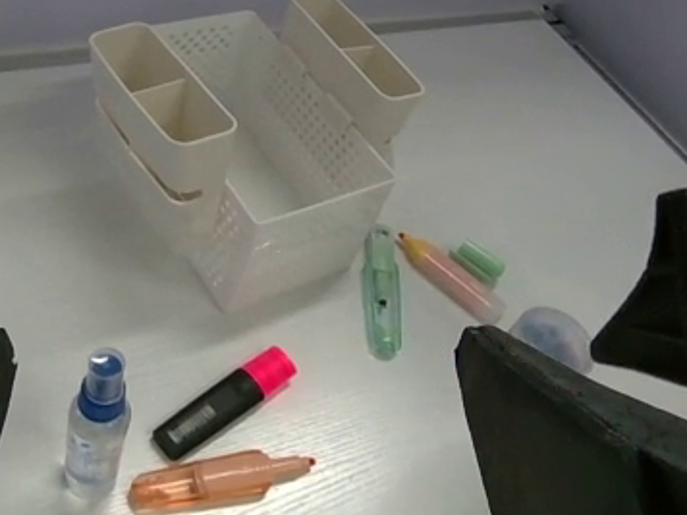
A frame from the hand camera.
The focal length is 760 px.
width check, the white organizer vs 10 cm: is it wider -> Yep
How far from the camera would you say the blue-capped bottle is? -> Approx. 36.7 cm
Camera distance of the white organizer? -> Approx. 49.9 cm
